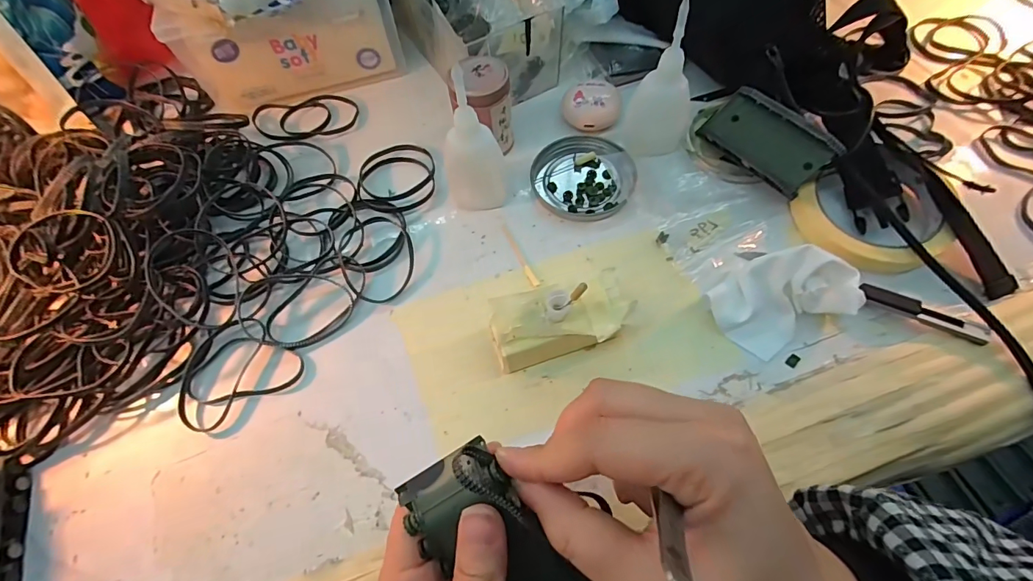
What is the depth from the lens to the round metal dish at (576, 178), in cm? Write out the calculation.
Opposite edges: (529, 178), (636, 178)
Physical span parallel to the image plane ≈ 8.3 cm
Span in the image = 636 - 529 = 107 px
Focal length ≈ 450 px
Distance = focal length × physical span / span in the image = 450 × 8.3 / 107 = 34.9 cm
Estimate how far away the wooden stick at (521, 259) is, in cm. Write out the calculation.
Opposite edges: (502, 223), (539, 286)
Physical span parallel to the image plane ≈ 5.2 cm
Span in the image = √((539 - 502)² + (286 - 223)²) = 73 px
Distance = focal length × physical span / span in the image = 450 × 5.2 / 73 = 32.1 cm
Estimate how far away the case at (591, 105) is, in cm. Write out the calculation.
Opposite edges: (561, 106), (621, 106)
Physical span parallel to the image plane ≈ 5.0 cm
Span in the image = 621 - 561 = 60 px
Distance = focal length × physical span / span in the image = 450 × 5.0 / 60 = 37.5 cm
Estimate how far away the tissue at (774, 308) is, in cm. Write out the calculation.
Opposite edges: (723, 333), (849, 264)
Physical span parallel to the image plane ≈ 8.9 cm
Span in the image = √((849 - 723)² + (333 - 264)²) = 144 px
Distance = focal length × physical span / span in the image = 450 × 8.9 / 144 = 27.8 cm
